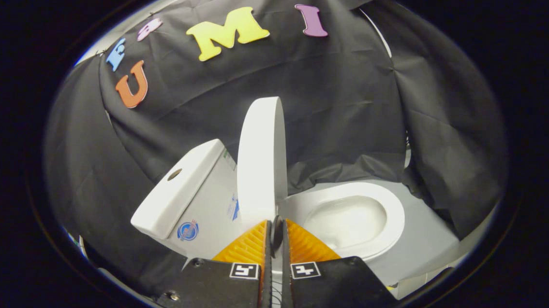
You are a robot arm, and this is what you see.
1. Please compare the round blue sticker at (187, 230) and the tank at (182, 186) and say which is nearer to the camera.
the round blue sticker
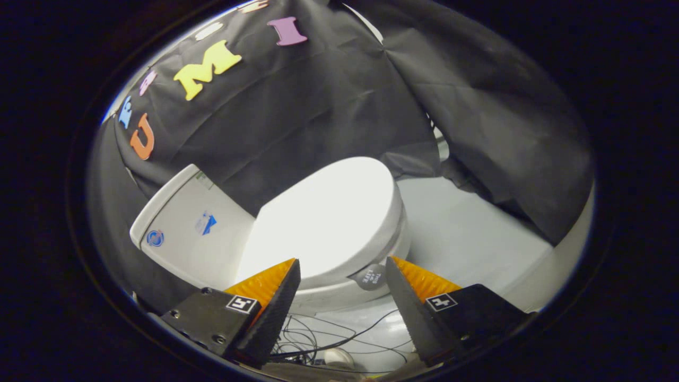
2. Please compare the white floor at (466, 233) and pixel (285, 133) and say which is nearer to the camera.
the white floor at (466, 233)
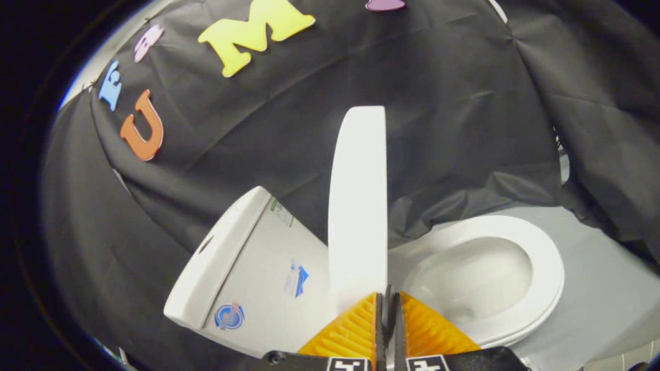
3. Please compare the open oval seat at (495, 278) and pixel (206, 214) and say which is nearer to the camera.
the open oval seat at (495, 278)
